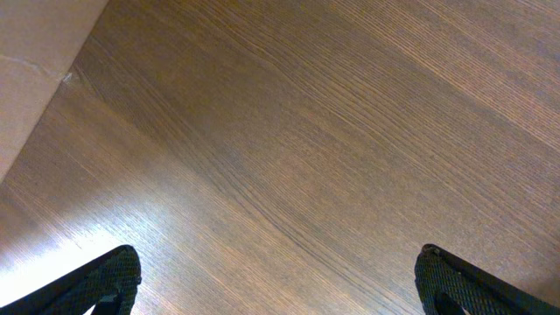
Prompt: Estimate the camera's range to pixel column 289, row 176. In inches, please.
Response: 14.5 in

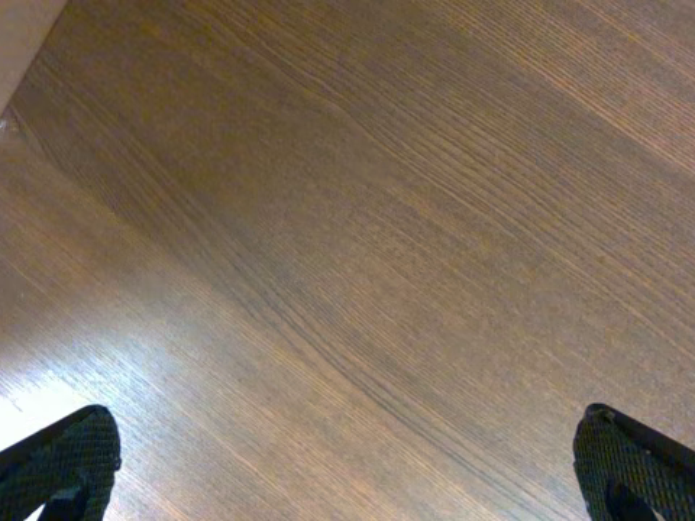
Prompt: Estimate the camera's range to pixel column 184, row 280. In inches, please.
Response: 15.6 in

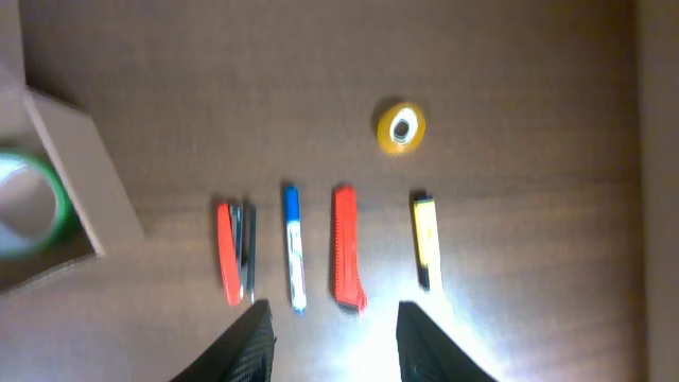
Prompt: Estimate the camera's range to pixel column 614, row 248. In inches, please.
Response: 19.6 in

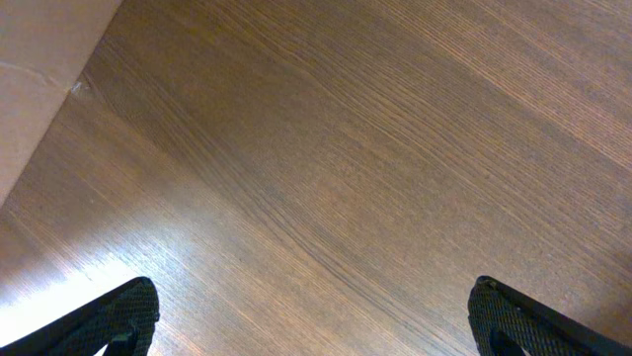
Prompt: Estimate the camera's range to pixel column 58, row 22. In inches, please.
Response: 14.7 in

